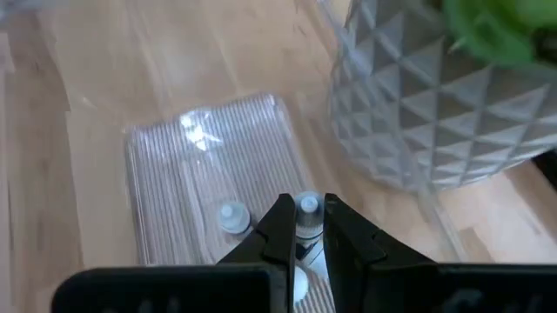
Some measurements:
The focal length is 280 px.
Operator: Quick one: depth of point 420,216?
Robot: 19.2 centimetres
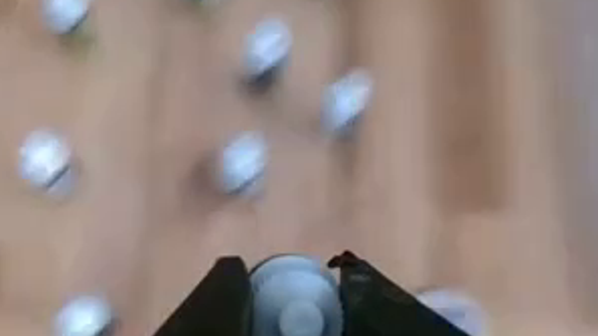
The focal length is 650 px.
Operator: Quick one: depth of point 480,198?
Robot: 33.2 centimetres
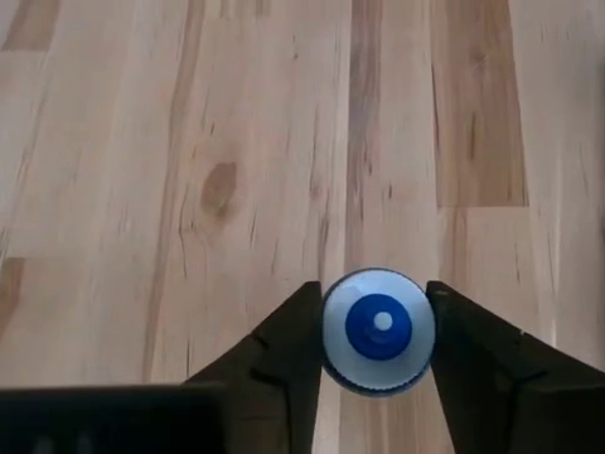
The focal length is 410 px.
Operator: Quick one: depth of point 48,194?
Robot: 22.8 centimetres
